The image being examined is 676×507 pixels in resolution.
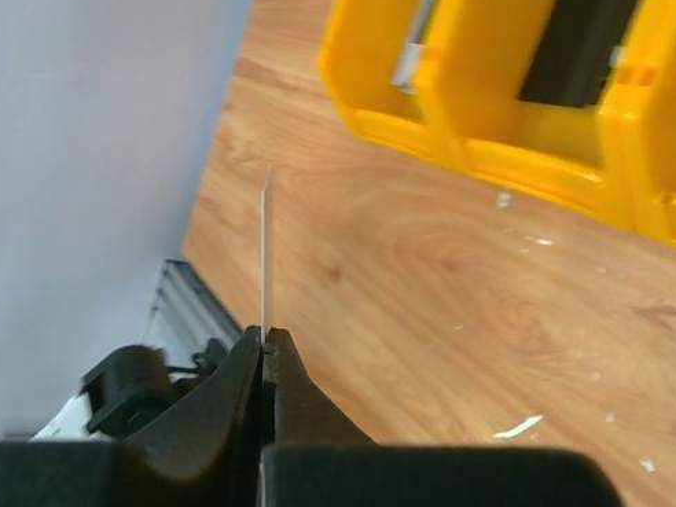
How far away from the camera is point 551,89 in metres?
0.333

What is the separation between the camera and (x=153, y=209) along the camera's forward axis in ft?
2.586

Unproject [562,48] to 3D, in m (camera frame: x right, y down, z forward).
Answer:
(0.121, -0.111, 0.332)

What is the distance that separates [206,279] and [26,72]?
1.036 feet

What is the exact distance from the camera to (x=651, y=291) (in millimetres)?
293

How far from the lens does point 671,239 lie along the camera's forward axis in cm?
25.7

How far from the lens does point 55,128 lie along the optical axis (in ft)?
2.262

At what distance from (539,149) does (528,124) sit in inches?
0.72

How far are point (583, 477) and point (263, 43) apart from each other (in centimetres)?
70.1

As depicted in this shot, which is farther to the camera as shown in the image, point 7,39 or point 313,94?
point 7,39

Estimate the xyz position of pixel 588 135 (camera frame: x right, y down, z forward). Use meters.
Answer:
(0.132, -0.062, 0.324)

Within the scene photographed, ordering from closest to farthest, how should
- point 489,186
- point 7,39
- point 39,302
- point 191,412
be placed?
point 191,412
point 489,186
point 7,39
point 39,302

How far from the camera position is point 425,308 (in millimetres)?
411

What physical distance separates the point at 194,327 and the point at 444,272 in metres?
0.411

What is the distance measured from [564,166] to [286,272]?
322 millimetres

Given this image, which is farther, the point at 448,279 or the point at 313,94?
the point at 313,94

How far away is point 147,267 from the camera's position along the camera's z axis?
81.4 cm

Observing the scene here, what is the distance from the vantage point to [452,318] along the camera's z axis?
39.0 cm

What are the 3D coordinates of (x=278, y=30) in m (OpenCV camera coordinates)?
(-0.067, -0.246, 0.653)

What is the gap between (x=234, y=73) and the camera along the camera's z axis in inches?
29.03

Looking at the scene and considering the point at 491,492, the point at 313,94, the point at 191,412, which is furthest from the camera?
the point at 313,94

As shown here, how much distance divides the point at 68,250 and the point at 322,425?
753 mm

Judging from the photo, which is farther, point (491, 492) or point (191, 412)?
point (191, 412)
